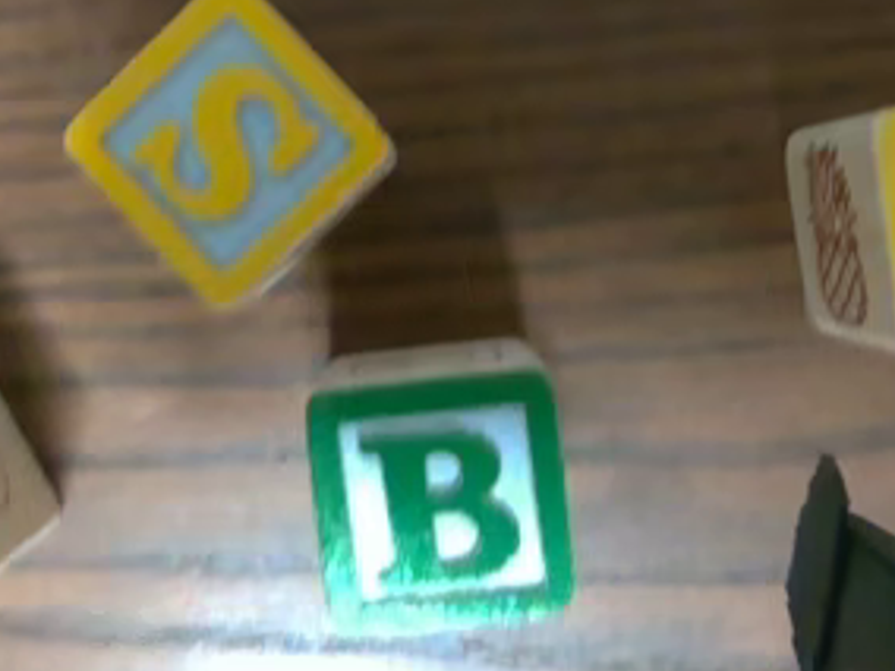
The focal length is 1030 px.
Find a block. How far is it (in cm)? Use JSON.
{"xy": [225, 140], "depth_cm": 12.2}
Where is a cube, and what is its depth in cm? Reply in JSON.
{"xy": [436, 458], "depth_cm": 12.0}
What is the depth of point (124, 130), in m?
0.123
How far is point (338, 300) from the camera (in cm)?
15.2
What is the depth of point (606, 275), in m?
0.149
